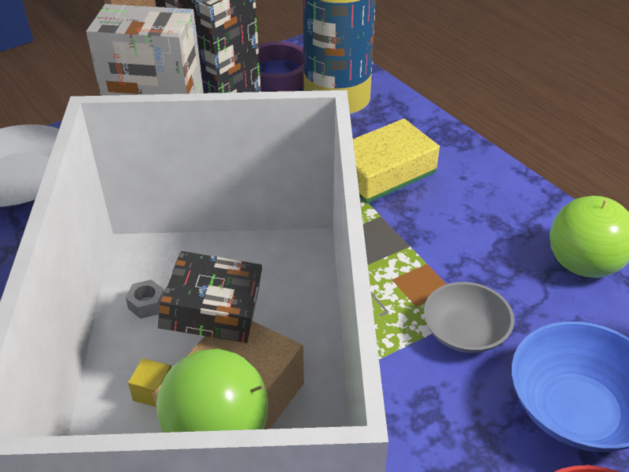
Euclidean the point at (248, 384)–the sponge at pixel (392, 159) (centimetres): 39.9
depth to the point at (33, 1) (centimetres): 254.7
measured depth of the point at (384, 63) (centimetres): 226.5
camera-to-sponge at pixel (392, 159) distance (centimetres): 87.8
